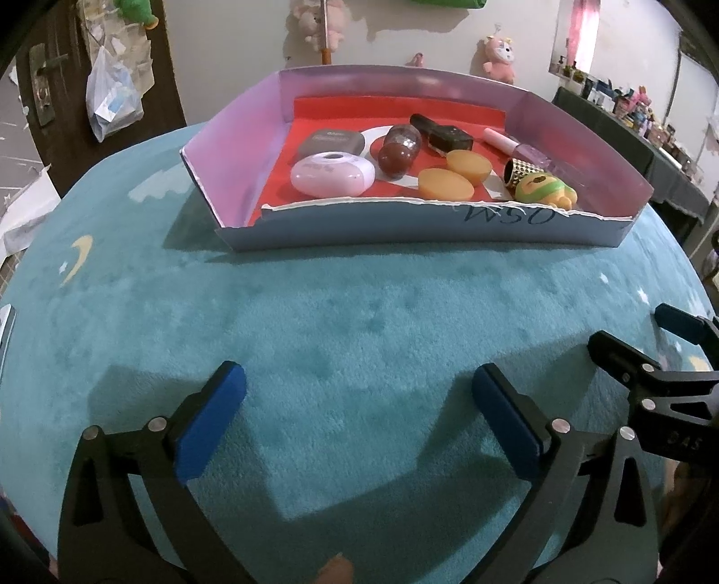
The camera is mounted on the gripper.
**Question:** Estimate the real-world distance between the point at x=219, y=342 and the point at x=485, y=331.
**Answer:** roughly 12.7 centimeters

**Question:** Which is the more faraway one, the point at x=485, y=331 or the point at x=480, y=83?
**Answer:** the point at x=480, y=83

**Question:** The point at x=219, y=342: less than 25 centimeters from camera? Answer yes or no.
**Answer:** yes

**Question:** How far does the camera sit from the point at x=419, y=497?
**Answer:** roughly 8.1 centimeters

